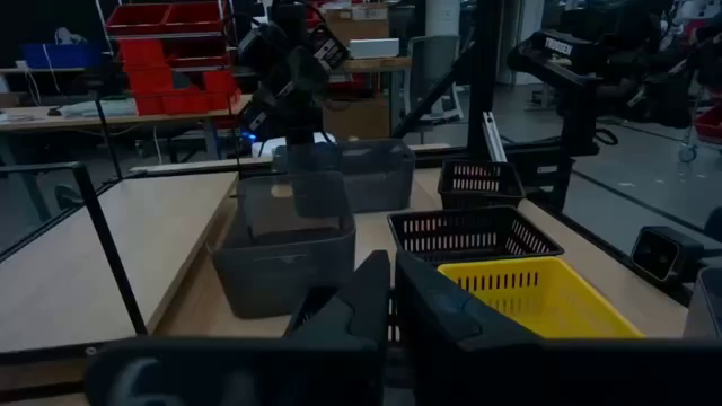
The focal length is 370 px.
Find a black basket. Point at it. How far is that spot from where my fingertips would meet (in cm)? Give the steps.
Where the fingertips would meet: at (397, 270), depth ~ 11.0 cm
Black basket: at (469, 235), depth ~ 44.7 cm
Ahead = object depth - fingertip depth = 44.7 - 11.0 = 33.7 cm
Right of the fingertips ~ 12.0 cm
Down from the fingertips ~ 1.6 cm
Straight-line distance = sqrt(ahead**2 + right**2 + down**2) = sqrt(33.7**2 + 12.0**2 + 1.6**2) = 35.8 cm
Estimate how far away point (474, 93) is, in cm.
71.9
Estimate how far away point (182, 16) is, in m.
3.44
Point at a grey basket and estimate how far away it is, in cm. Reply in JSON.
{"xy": [287, 253], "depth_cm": 32.3}
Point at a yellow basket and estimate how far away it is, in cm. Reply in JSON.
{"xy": [533, 288], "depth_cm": 33.3}
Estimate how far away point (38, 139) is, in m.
2.70
